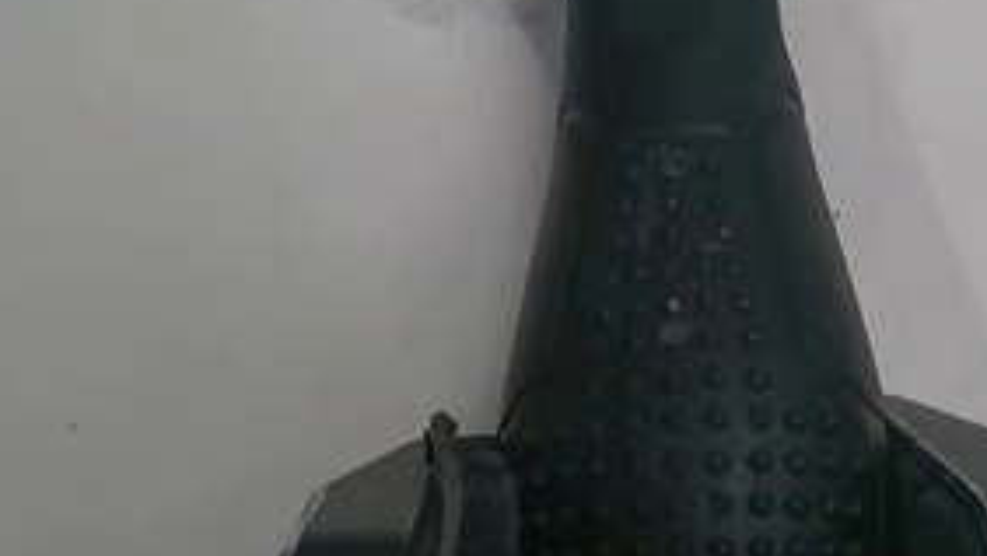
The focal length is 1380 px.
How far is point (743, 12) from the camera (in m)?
0.090
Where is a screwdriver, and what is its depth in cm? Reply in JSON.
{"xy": [694, 435], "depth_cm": 8.0}
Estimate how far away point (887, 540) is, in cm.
8.1
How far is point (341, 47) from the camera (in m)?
0.114
